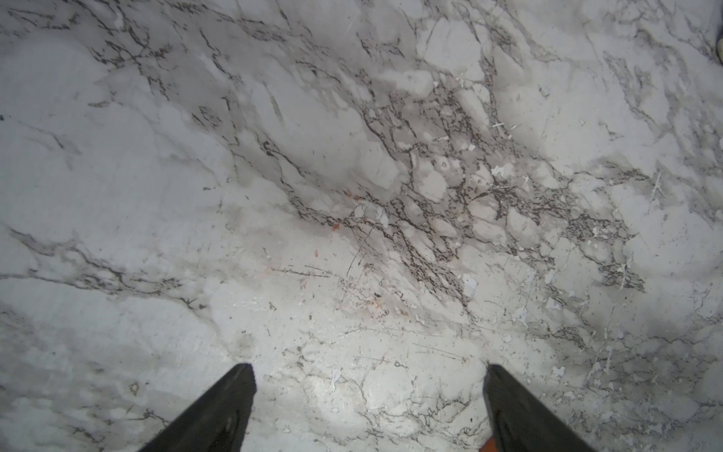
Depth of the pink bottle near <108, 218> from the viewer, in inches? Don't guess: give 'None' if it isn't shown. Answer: None
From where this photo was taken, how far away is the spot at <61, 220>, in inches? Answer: 5.6 in
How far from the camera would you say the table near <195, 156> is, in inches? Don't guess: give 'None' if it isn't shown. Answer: 6.2 in
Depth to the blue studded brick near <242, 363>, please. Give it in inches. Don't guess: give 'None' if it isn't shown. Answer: None
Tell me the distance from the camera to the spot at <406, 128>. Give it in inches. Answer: 7.4 in
